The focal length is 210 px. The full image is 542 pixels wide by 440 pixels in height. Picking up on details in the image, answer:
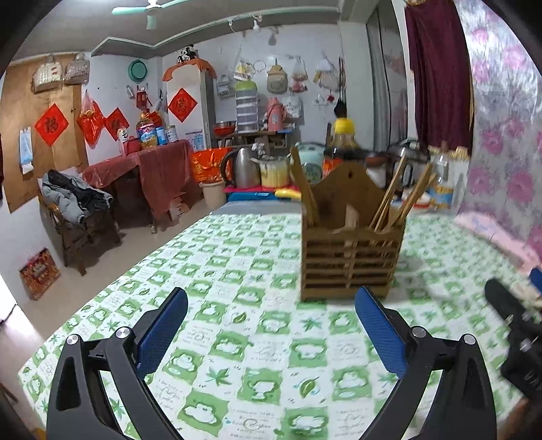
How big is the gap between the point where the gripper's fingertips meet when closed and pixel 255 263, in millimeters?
271

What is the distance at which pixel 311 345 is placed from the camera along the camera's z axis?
0.714 ft

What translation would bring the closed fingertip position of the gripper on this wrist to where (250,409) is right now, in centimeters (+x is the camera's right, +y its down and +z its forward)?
(-2.0, 13.4, 1.2)

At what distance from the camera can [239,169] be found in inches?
40.81

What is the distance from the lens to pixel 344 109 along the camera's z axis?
1.914m

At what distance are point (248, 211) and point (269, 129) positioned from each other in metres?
1.568

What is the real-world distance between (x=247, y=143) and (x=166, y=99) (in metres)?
1.444

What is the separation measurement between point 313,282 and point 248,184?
0.864 meters

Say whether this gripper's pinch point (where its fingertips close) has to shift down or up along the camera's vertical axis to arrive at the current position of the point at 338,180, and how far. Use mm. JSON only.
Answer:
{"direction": "up", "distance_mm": 107}

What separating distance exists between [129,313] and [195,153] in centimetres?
196.8

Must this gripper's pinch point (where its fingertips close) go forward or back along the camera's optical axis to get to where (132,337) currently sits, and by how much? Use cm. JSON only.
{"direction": "back", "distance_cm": 7.0}

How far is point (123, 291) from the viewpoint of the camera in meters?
0.296

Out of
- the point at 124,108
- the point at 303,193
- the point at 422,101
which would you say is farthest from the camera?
the point at 124,108

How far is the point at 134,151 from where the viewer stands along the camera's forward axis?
4.216ft

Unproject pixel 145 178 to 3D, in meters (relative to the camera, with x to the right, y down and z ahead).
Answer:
(-0.973, -0.399, 1.354)

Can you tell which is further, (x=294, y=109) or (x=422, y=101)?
(x=294, y=109)

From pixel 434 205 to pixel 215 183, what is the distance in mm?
1796

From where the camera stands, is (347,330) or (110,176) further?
(110,176)

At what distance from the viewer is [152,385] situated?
150 millimetres

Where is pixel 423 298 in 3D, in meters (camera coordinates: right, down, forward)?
(0.246, 0.109, 0.261)

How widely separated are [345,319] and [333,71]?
2491mm

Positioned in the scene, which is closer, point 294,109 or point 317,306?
point 317,306

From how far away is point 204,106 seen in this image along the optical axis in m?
1.993

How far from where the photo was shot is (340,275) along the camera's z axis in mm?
278

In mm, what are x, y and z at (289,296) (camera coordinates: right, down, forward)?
(26, 100, 305)

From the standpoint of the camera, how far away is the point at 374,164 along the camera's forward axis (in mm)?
817

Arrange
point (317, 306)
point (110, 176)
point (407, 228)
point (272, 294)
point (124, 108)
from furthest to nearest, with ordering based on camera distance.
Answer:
point (124, 108) → point (110, 176) → point (407, 228) → point (272, 294) → point (317, 306)
